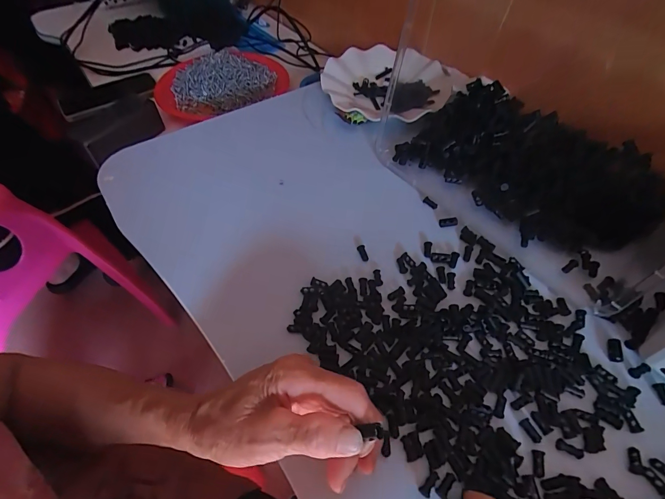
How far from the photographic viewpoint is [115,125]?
571 mm

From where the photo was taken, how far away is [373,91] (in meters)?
0.52

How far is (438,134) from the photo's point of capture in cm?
42.1

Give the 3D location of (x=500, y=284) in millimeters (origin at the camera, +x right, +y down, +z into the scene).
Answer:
(158, 33, 330)

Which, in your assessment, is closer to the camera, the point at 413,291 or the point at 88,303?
the point at 413,291

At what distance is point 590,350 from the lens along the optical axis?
0.29m

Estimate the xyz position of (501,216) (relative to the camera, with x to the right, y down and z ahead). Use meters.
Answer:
(0.181, -0.035, 0.374)

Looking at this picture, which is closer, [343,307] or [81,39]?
[343,307]

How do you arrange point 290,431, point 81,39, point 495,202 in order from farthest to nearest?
point 81,39 > point 495,202 > point 290,431

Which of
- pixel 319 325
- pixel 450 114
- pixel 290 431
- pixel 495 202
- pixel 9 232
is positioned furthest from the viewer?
pixel 9 232

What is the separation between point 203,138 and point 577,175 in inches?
17.96

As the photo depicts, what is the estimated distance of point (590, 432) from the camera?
0.26m

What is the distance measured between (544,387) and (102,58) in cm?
101.3

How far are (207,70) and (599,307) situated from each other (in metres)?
0.68

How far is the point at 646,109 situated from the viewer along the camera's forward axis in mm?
335

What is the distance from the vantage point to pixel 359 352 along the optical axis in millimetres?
292

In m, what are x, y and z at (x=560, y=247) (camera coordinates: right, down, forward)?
(0.229, -0.002, 0.352)

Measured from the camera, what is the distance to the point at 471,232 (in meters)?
0.37

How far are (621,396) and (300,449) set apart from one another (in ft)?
0.83

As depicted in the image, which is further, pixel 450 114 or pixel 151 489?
pixel 450 114

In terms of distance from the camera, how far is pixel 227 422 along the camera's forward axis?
203mm

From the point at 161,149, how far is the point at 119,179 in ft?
0.22

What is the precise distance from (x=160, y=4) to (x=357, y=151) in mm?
848
